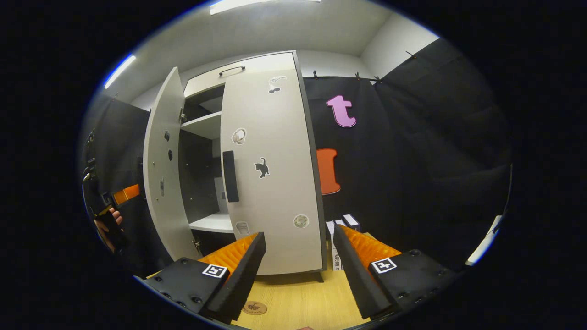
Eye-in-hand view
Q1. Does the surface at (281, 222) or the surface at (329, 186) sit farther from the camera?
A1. The surface at (329, 186), by depth.

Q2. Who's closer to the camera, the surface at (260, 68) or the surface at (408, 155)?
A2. It's the surface at (260, 68).

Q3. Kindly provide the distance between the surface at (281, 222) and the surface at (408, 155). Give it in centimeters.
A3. Around 96.1 cm.

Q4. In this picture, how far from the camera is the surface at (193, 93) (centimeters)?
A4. Roughly 45.1 cm from the viewpoint.

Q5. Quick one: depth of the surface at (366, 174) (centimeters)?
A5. It's 88.7 cm away.

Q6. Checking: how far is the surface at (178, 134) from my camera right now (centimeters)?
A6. Looks like 44.4 cm.

